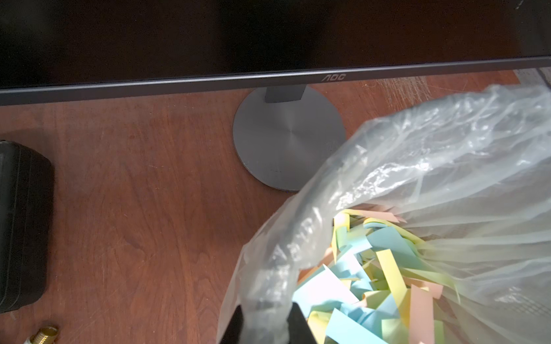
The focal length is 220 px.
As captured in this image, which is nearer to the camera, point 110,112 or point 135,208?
point 135,208

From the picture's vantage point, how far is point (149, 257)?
0.29 m

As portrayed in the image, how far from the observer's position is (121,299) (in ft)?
0.89

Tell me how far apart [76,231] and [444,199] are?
41.0 centimetres

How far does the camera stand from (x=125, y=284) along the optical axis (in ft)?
0.91

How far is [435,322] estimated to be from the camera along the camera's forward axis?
0.18 m

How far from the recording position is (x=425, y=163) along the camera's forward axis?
0.397 feet

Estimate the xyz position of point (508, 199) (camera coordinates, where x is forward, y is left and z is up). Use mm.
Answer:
(140, -143, -16)

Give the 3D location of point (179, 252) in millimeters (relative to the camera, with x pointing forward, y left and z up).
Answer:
(299, 134, -105)

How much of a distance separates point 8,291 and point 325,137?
427mm

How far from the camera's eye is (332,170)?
99mm

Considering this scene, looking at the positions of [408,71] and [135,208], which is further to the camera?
[135,208]

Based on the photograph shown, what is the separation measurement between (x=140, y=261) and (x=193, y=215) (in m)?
0.09

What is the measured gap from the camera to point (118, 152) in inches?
13.02

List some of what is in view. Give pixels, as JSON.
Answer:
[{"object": "black plastic case", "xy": [0, 227]}, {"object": "clear plastic liner", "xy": [437, 173]}]

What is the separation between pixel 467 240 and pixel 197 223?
29.8 cm

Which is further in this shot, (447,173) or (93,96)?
(93,96)

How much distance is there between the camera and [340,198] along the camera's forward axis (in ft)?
0.33
